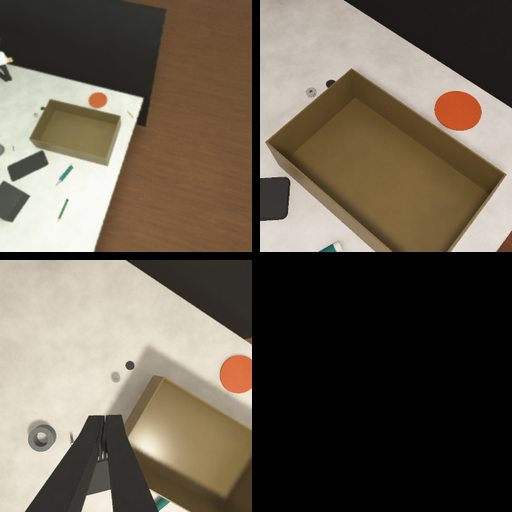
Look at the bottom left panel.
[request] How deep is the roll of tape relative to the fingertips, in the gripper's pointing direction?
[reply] About 8.4 inches along the axis.
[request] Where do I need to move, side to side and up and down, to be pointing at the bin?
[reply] That's 8.5 inches right and 8.9 inches down.
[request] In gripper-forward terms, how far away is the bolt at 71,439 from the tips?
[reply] Estimated 8.6 inches.
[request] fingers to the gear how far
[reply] Estimated at 10.1 inches.
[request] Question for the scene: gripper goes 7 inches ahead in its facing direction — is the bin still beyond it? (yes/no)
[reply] Yes.
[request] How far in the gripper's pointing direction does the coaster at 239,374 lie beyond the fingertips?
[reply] Looks like 10.2 inches.
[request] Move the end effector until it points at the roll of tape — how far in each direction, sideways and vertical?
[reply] You'd go 6.7 inches left and 7.1 inches down.
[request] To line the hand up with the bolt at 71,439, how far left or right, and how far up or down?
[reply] 3.8 inches left and 6.9 inches down.
